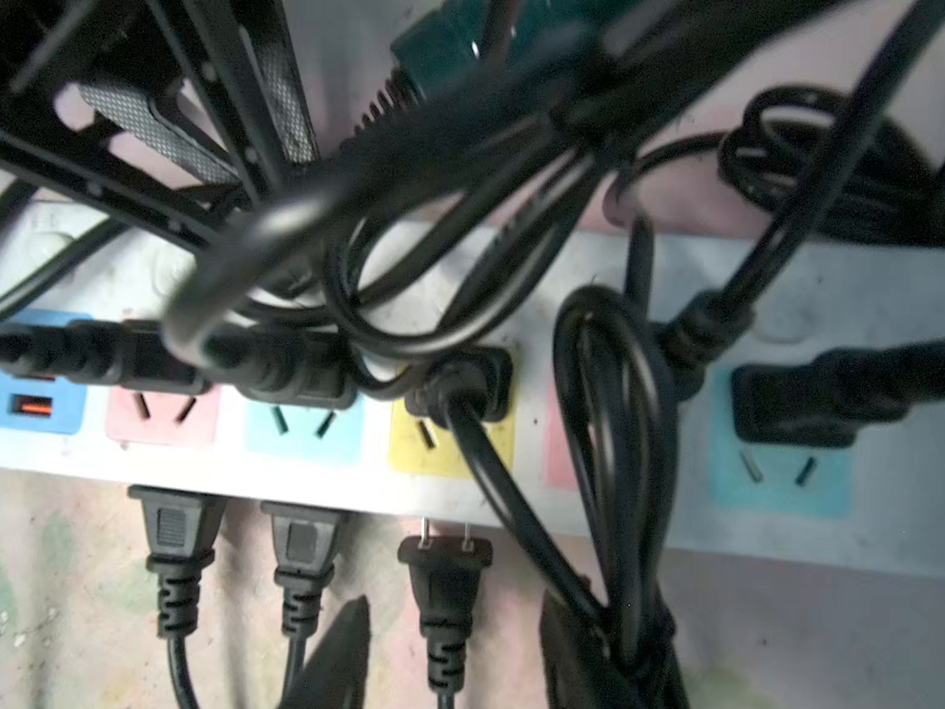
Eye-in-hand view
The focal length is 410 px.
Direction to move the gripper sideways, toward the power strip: right.
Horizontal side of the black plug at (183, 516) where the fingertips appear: right
